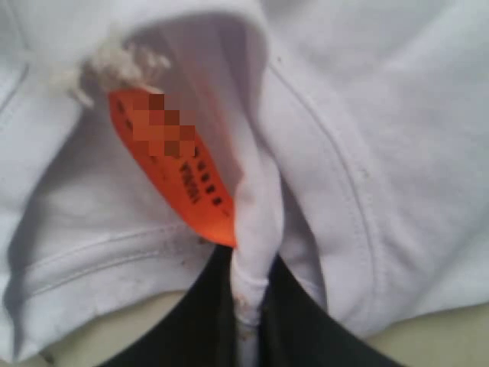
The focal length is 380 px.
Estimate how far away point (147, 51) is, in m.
0.102
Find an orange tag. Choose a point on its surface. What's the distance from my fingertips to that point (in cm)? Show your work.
Where the fingertips would meet: pixel (248, 267), depth ≈ 12.0 cm
Orange tag: pixel (169, 149), depth ≈ 10.4 cm
Ahead = object depth − fingertip depth = 10.4 − 12.0 = -1.6 cm
Right of the fingertips ≈ -2.2 cm
Down from the fingertips ≈ -3.7 cm
Straight-line distance = √(ahead² + right² + down²) = √((-1.6)² + (-2.2)² + (-3.7)²) = 4.6 cm
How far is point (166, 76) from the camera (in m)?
0.105
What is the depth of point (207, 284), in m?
0.088
